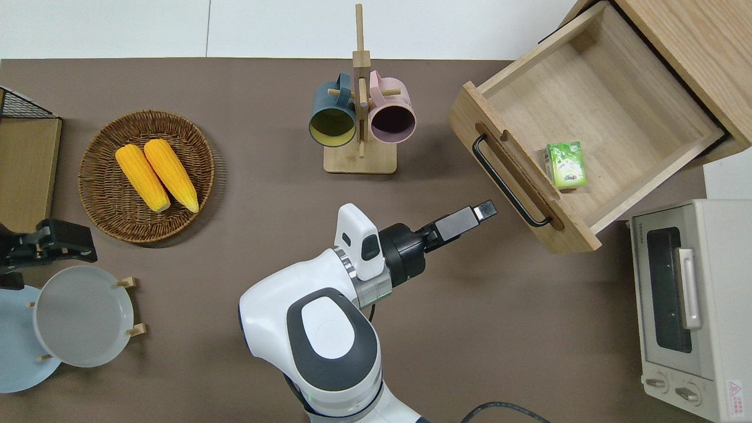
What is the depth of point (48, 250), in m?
0.459
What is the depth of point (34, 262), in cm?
44.5
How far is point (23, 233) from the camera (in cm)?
42.7
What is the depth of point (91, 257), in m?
0.512
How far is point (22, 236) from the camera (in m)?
0.428
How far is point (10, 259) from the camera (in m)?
0.429
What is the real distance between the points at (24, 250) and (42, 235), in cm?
2.3
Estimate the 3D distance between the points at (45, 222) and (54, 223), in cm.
0.8
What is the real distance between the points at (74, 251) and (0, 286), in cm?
9.9
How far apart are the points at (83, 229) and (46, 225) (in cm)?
4.7
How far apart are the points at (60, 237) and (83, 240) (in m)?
0.039
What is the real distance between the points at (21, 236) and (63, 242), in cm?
3.8
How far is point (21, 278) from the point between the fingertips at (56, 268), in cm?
4.3
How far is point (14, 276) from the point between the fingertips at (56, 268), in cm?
4.3
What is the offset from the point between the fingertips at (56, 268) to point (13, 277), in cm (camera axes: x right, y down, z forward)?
-4.0, 0.8, -1.8
